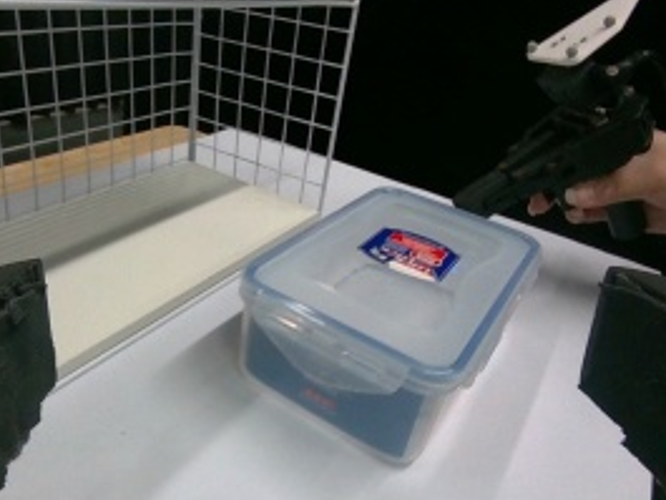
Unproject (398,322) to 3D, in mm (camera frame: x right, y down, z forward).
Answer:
(31, 36, 270)

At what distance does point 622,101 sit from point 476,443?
244 mm

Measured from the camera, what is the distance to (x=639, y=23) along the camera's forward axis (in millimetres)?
598

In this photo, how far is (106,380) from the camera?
11.16 inches

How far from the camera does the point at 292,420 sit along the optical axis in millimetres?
287

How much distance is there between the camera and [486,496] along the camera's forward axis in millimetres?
269

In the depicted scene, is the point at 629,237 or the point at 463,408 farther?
the point at 629,237

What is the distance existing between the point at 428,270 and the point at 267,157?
1.218 feet

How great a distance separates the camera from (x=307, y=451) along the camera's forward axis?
271mm

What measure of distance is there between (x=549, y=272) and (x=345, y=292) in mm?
278

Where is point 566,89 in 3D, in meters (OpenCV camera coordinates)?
(0.154, -0.107, 0.386)

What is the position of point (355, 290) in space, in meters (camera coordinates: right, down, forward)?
(0.011, 0.021, 0.290)

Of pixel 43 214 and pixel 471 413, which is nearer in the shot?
pixel 471 413

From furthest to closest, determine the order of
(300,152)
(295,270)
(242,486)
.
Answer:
(300,152) → (295,270) → (242,486)

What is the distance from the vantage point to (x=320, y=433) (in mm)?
283

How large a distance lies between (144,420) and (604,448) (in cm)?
24.9

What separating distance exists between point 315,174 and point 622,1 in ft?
1.053

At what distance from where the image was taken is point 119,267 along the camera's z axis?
357mm

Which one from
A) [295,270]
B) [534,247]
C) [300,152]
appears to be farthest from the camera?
[300,152]

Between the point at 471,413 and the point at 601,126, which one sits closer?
the point at 471,413

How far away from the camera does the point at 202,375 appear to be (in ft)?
0.989

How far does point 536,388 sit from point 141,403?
0.237 metres

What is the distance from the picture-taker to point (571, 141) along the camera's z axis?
1.289 ft
